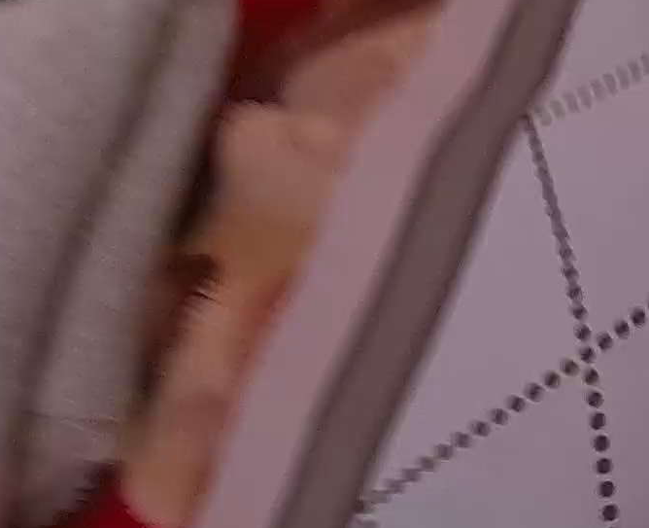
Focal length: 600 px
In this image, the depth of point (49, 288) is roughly 17.7 cm.
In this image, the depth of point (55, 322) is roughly 17.5 cm.
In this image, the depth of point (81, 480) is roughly 17.1 cm.
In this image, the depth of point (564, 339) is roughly 11.6 cm.
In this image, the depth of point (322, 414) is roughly 13.8 cm.
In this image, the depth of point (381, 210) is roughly 15.3 cm.
